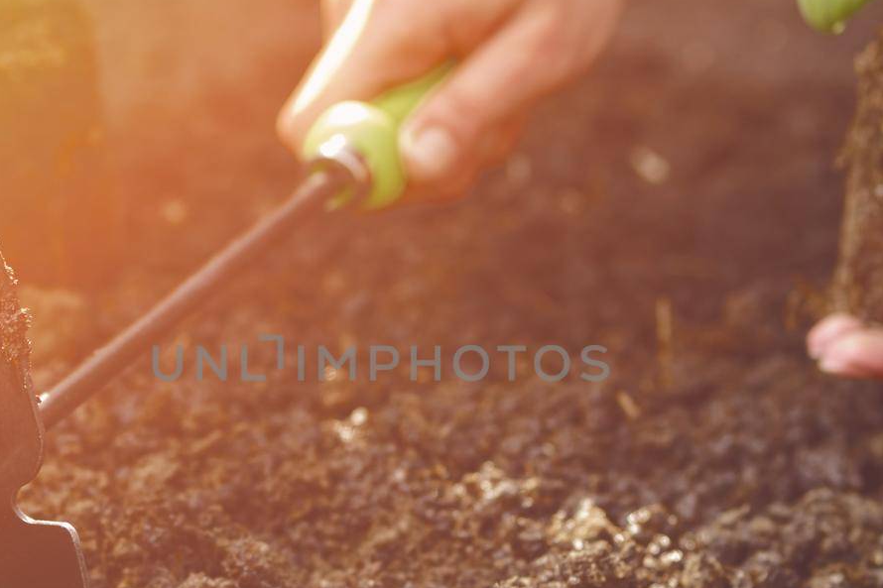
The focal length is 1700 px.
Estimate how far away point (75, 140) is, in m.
0.573
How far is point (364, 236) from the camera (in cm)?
63.8
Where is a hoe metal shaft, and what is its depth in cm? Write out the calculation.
Position in the image: (190, 293)
Edge pixels: (41, 416), (349, 173)
Size in pixels = sqrt((349 - 41)^2 + (416 - 173)^2) = 392 px
Actual size ≈ 10.9 cm
Distance = focal length * actual size / size in pixels = 1700 * 10.9 / 392 = 47.3 cm
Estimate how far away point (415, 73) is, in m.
0.549
